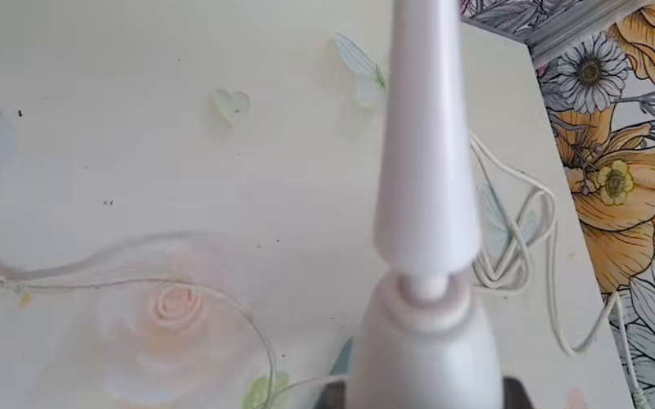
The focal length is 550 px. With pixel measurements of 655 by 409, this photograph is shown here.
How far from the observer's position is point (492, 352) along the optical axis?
0.254ft

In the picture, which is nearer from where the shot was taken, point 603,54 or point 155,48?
point 155,48

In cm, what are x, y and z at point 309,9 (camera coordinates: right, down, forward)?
(-1.7, -19.6, 57.8)

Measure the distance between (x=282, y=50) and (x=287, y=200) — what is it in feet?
0.470

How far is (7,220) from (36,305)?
52 mm

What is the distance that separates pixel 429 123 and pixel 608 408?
2.381 feet

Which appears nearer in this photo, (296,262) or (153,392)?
(153,392)

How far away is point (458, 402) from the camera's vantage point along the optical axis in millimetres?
74

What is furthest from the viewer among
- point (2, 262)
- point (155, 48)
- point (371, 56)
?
point (371, 56)

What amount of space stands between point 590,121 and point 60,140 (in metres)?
0.711

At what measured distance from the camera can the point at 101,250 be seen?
409mm

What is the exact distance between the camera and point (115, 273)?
41.0 cm

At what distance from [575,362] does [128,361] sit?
0.498 meters

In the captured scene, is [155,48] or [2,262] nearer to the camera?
[2,262]

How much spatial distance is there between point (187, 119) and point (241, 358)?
0.583 ft

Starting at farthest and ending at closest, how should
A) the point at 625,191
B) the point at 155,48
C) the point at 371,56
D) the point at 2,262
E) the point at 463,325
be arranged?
the point at 625,191
the point at 371,56
the point at 155,48
the point at 2,262
the point at 463,325

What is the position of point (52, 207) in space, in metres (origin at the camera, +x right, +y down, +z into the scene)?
(-0.172, -0.003, 0.400)

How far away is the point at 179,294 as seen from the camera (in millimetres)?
429

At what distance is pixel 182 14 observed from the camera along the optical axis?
1.606 ft

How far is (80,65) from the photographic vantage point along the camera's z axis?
1.419 feet

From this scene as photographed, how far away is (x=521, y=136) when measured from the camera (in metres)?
0.731

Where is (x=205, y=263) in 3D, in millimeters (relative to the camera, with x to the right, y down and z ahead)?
(-85, 37, 445)

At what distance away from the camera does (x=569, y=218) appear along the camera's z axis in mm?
738
